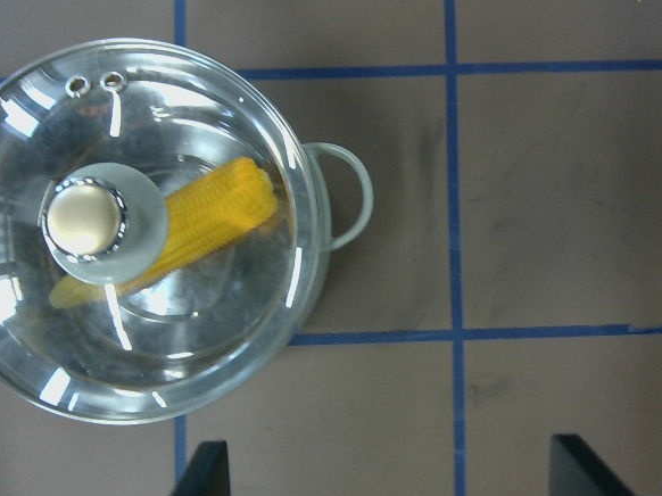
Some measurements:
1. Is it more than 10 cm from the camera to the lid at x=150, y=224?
yes
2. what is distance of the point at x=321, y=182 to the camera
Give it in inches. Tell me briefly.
Looking through the camera, the point at x=321, y=182 is about 13.7 in away.
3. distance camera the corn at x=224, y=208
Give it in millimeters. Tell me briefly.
The camera is separated from the corn at x=224, y=208 by 367 mm.
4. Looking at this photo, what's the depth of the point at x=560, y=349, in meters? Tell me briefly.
Along the camera's viewing axis, the point at x=560, y=349 is 0.453 m out.
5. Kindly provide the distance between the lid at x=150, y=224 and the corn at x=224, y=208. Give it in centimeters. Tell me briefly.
Straight-line distance, the lid at x=150, y=224 to the corn at x=224, y=208: 8.1 cm.
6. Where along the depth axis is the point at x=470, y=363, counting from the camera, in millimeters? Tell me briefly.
The distance between the lens and the point at x=470, y=363 is 454 mm.
